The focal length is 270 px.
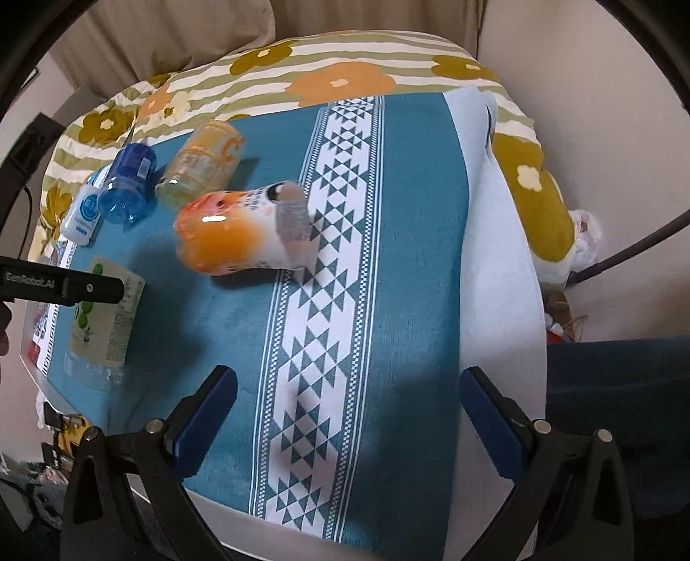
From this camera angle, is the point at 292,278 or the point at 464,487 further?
the point at 292,278

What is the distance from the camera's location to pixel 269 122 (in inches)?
9.67

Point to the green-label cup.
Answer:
(105, 320)

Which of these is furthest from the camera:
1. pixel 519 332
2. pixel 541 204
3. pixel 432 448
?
pixel 541 204

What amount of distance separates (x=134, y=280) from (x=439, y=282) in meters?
0.25

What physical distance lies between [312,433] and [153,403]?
0.455 ft

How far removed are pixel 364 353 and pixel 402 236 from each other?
0.09 m

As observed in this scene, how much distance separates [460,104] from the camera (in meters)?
0.21

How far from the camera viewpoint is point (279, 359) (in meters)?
0.17

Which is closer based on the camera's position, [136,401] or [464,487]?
[464,487]

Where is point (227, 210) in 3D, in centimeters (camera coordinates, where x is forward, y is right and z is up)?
(13.9, -7.0, 4.9)

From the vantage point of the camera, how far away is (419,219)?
184 millimetres

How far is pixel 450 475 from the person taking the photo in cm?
12.8

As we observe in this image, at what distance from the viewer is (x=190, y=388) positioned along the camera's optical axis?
165 mm

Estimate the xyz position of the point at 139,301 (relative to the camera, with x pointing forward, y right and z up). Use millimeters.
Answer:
(191, -192, -7)

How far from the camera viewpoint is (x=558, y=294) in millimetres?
519

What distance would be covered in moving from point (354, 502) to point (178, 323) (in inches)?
7.25

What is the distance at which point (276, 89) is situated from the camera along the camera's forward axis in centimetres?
56.0
